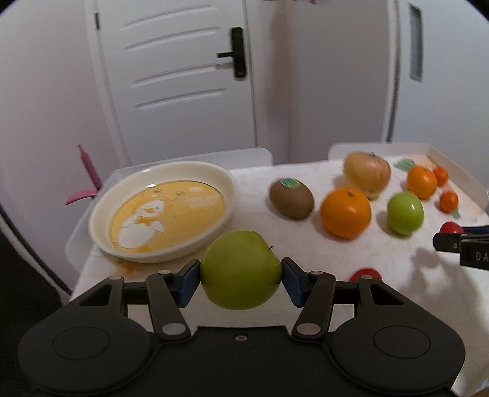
- the bench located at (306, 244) / the pale red-streaked apple located at (367, 173) distance: 13.0 centimetres
- nearest to cam (the cream plate|the bench): The bench
- estimated width of the yellow-green apple located at (240, 270): 4.8 centimetres
- the yellow-green apple located at (240, 270) or the large orange farther away: The large orange
- the bright green apple located at (405, 214) depth from viewpoint: 21.3 centimetres
